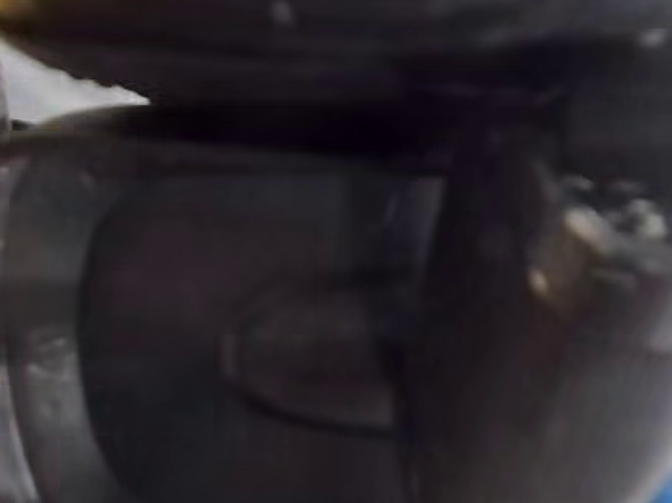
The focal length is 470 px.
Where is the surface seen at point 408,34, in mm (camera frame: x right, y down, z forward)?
(6, -20, 42)

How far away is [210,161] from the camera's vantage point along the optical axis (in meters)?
0.071

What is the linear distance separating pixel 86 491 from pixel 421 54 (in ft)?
0.311

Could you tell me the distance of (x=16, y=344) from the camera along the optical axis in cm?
8.3

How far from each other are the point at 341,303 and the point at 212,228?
0.081 feet

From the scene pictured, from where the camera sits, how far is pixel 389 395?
8.4 cm

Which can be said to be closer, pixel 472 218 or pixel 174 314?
pixel 472 218

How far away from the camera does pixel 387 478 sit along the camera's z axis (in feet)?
0.289

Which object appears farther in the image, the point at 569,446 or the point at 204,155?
the point at 204,155

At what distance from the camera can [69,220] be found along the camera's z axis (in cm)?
7.8

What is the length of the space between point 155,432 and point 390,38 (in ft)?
0.258

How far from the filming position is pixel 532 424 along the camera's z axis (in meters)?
0.046

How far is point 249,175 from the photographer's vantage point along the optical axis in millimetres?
74

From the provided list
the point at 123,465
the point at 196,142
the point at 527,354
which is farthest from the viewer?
the point at 123,465

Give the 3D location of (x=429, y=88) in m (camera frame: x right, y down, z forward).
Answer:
(0.010, -0.017, 0.050)

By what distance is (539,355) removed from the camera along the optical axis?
4.3 centimetres

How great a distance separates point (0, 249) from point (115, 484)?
48mm

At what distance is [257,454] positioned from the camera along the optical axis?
0.289 ft

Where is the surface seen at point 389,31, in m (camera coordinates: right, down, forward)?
(0.005, -0.020, 0.042)

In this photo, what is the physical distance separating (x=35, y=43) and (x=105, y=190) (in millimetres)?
29

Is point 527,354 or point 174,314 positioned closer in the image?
point 527,354

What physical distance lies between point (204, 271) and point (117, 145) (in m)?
0.024

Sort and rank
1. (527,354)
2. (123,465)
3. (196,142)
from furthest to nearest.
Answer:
1. (123,465)
2. (196,142)
3. (527,354)
